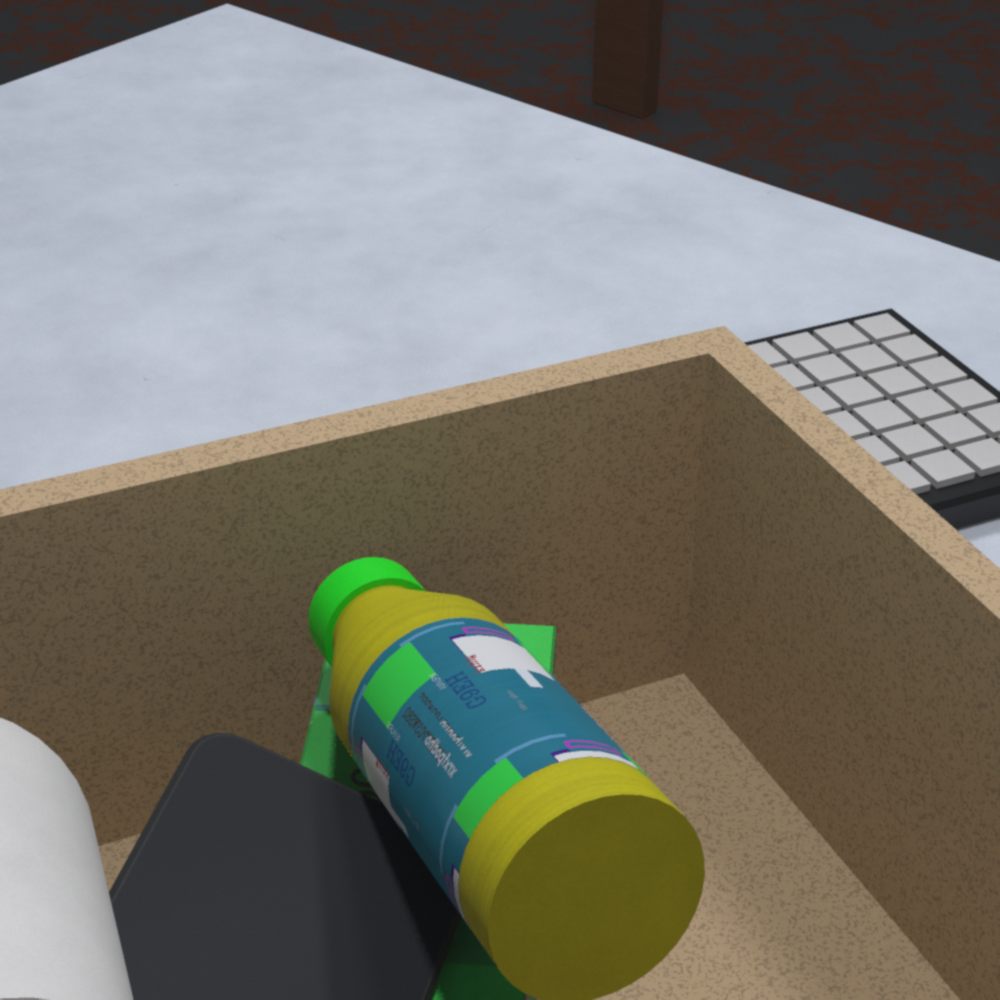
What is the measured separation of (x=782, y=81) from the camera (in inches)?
138.63

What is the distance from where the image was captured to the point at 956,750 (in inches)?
19.34

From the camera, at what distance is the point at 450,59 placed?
3594 mm

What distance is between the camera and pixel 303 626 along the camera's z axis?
552mm

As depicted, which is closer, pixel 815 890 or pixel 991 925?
pixel 991 925

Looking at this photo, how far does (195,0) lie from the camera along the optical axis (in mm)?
3835

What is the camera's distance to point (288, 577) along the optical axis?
0.541 m

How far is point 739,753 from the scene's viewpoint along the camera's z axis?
0.597 m

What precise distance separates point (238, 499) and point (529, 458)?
0.280 feet

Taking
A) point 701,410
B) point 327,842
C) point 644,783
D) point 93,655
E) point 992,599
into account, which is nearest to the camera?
point 644,783

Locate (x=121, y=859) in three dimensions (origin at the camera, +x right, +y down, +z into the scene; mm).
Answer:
(-107, 101, 558)

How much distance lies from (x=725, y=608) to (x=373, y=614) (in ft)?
0.545

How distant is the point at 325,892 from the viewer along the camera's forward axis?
42.7cm

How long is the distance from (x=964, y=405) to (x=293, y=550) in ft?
1.019

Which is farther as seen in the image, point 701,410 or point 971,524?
point 971,524

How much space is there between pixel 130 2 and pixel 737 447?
3.486 metres

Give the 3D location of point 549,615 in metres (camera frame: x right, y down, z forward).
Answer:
(0.015, 0.034, 0.590)
